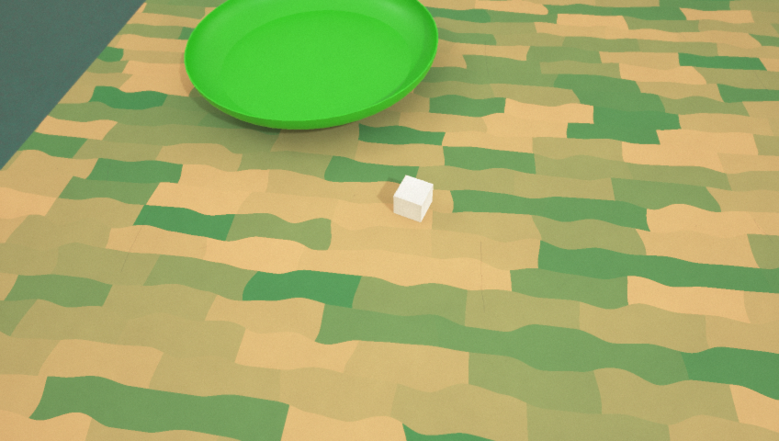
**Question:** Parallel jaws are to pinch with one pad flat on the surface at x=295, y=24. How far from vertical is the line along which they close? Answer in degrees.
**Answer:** ~0°

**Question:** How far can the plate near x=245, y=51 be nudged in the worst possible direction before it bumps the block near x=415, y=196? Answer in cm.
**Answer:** ~6.2 cm

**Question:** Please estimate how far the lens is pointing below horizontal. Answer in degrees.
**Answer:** ~53°

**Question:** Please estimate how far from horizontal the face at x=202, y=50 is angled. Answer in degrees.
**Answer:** ~46°

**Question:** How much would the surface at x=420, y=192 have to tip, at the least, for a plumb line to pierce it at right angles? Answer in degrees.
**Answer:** ~1°

